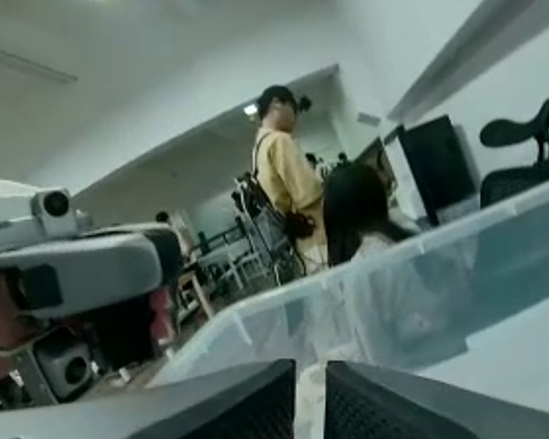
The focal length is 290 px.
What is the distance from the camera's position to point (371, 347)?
0.29 metres

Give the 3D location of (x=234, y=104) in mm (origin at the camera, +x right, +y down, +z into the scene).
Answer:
(-416, -1148, 2866)

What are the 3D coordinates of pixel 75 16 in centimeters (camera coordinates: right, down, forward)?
(-189.7, -186.4, 219.8)

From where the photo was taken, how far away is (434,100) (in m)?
1.70

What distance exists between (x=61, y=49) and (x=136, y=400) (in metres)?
3.80

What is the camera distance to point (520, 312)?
24.3 centimetres

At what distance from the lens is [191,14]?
8.943 feet

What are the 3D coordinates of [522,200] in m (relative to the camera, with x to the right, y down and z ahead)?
(0.240, -0.019, 0.229)

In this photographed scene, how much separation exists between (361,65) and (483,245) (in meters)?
2.80

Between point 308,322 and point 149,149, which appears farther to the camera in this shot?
point 149,149

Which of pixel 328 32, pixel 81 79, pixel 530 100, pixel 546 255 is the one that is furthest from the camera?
pixel 81 79

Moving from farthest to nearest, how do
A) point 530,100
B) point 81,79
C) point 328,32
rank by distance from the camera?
1. point 81,79
2. point 328,32
3. point 530,100

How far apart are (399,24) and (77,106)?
136.78 inches

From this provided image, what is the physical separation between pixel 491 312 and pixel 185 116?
3175 mm

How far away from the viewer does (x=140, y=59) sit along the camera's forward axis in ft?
9.55

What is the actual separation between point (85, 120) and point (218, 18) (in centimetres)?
189.5

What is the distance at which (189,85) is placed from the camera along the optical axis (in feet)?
9.51

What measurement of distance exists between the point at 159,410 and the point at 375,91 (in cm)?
291.6

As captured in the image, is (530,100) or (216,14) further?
(216,14)

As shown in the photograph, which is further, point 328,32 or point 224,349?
point 328,32

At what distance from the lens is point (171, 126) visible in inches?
118.40

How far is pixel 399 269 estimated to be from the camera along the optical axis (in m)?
0.27

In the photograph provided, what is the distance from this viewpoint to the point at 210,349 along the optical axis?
27.6cm
